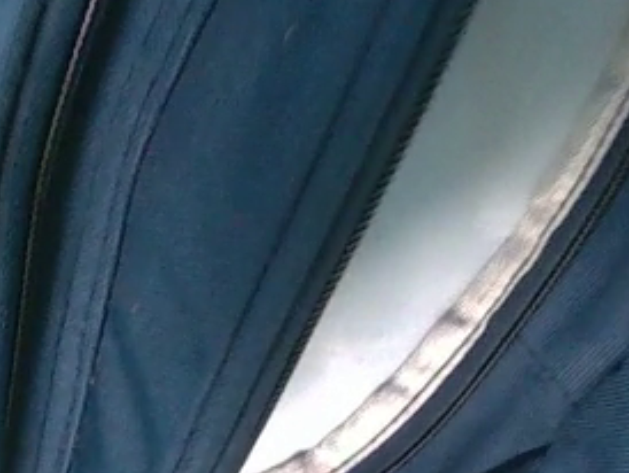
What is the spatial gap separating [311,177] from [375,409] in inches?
4.07

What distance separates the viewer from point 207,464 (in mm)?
127

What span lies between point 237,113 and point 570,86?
85mm

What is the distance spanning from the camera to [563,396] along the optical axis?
177 millimetres

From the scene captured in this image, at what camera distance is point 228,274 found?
117mm

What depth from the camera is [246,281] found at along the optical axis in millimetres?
117

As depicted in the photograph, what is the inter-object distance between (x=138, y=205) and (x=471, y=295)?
3.59 inches

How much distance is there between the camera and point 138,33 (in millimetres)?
111

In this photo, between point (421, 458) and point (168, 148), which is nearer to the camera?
point (168, 148)

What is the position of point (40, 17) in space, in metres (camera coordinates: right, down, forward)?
(-0.031, -0.025, 0.110)

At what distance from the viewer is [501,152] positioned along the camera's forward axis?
182 millimetres

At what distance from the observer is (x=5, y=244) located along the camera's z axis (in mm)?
124

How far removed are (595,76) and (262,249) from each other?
0.286ft

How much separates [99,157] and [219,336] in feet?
0.089

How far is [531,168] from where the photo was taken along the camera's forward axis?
0.589ft

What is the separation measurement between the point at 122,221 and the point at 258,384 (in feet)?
0.091

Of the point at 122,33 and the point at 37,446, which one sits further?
the point at 37,446

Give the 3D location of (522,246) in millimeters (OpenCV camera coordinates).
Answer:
(43, 2, 182)

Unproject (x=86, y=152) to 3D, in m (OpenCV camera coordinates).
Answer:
(-0.029, -0.010, 0.119)

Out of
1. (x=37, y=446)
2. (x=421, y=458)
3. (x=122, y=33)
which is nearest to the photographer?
(x=122, y=33)

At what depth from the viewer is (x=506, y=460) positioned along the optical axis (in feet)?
0.604

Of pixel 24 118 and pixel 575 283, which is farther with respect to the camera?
pixel 575 283

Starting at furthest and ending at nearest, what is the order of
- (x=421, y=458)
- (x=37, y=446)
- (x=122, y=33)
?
(x=421, y=458)
(x=37, y=446)
(x=122, y=33)
